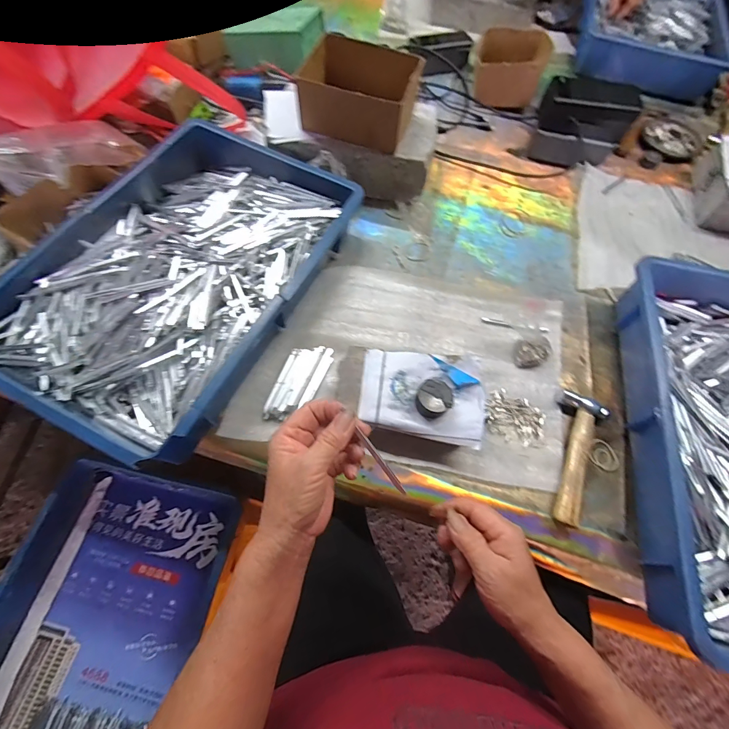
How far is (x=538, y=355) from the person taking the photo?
465 millimetres

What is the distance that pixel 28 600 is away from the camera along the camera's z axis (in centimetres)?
52.9

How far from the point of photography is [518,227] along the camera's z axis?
0.576 metres

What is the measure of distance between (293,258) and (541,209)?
0.420 m

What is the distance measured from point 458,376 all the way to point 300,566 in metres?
0.247

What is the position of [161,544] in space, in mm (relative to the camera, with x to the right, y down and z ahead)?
(-329, 292, 585)

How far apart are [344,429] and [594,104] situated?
0.707 metres

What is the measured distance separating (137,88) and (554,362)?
0.716 m

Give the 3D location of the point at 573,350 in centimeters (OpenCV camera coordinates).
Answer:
(28.1, -1.9, 48.6)

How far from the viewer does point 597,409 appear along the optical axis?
440 mm

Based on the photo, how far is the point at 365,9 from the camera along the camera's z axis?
2.741ft

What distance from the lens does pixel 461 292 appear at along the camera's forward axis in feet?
1.681

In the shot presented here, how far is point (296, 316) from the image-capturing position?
47.1 centimetres

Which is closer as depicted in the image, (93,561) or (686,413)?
(686,413)

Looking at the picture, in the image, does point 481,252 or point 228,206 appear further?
point 481,252

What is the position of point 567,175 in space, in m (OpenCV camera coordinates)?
(0.349, -0.326, 0.622)

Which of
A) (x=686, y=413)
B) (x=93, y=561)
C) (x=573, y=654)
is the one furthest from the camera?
(x=93, y=561)

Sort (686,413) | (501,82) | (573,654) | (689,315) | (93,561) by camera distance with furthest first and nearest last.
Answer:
(501,82) → (93,561) → (689,315) → (686,413) → (573,654)

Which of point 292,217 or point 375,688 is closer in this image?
point 375,688

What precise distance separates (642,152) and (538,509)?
2.196 ft

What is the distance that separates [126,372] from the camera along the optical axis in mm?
395

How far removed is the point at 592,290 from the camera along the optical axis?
520mm

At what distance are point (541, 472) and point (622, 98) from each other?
63.1 cm
